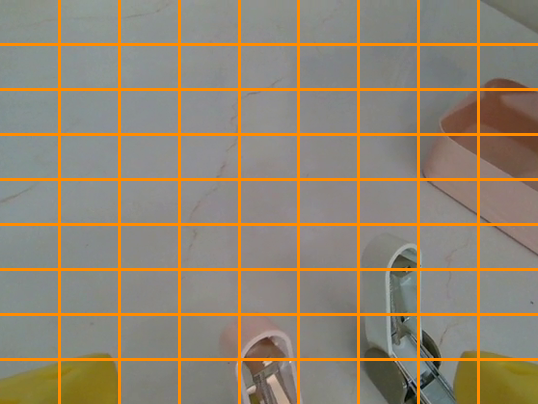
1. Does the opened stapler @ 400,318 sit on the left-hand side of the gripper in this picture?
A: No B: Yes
A
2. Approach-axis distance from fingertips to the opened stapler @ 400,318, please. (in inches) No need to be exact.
3 in
